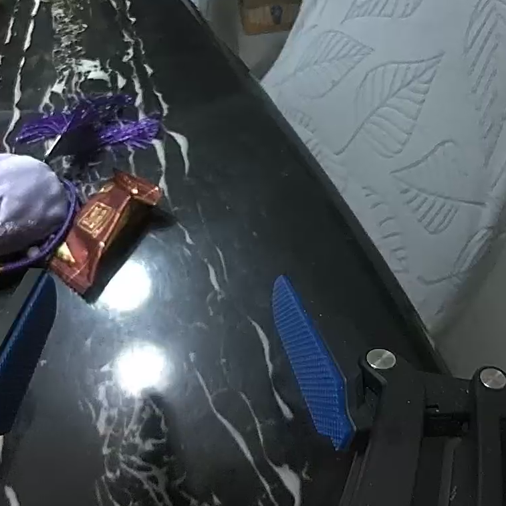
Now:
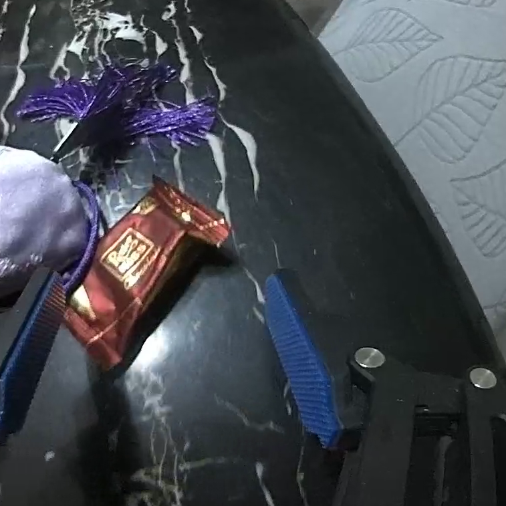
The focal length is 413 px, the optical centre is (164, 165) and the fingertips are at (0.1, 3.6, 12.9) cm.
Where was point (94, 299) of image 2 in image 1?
[73, 249]
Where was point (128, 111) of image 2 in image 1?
[96, 129]
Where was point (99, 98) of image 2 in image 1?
[75, 118]
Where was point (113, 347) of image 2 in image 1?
[86, 278]
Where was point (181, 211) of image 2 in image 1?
[131, 188]
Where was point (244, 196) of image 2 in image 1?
[178, 177]
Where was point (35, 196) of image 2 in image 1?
[32, 182]
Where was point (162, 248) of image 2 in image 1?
[117, 208]
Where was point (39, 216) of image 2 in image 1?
[34, 195]
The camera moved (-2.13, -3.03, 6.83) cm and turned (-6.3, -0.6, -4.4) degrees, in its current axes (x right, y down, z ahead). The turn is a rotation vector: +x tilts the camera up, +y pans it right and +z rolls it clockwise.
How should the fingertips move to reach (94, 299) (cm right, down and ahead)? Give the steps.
Match in image 1: (73, 249)
Lens distortion: small
With the camera's turn undone = (73, 249) rotated by (6.3, 0.6, 4.4) degrees = (75, 196)
Shift in y = 196 - 299 = -103 px
Pixels from centre = 196 - 165 = 31 px
Depth = (focal length · move down - pixels from centre · move ahead) / shift = (413 · (-3.03) - 31 · 6.83) / (-103) = (-1251.39 - 211.73) / (-103) = -1463.12 / (-103) = 14.2 cm
Right of the camera ≈ -2.5 cm
Down from the camera ≈ 4.8 cm
Offset = (right, down, depth) - fingertips = (-2.5, 4.8, 14.2) - (0.1, 3.6, 12.9) = (-2.6, 1.2, 1.3) cm
Would the fingertips close on that exact spot? maybe
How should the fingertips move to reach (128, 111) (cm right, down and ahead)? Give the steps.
Match in image 1: (96, 129)
Lens distortion: small
With the camera's turn undone = (96, 129) rotated by (6.3, 0.6, 4.4) degrees = (104, 78)
Shift in y = 78 - 111 = -33 px
Pixels from centre = 78 - 165 = -87 px
Depth = (focal length · move down - pixels from centre · move ahead) / shift = (413 · (-3.03) - (-87) · 6.83) / (-33) = (-1251.39 - (-594.21)) / (-33) = -657.18 / (-33) = 19.9 cm
Right of the camera = (x - centre x) · depth / focal length = (128 - 164) · 19.9 / 413 = -1.7 cm
Down from the camera = (y - centre y) · depth / focal length = (111 - 165) · 19.9 / 413 = -2.6 cm
Offset = (right, down, depth) - fingertips = (-1.7, -2.6, 19.9) - (0.1, 3.6, 12.9) = (-1.8, -6.2, 7.0) cm
Would the fingertips close on that exact spot? no
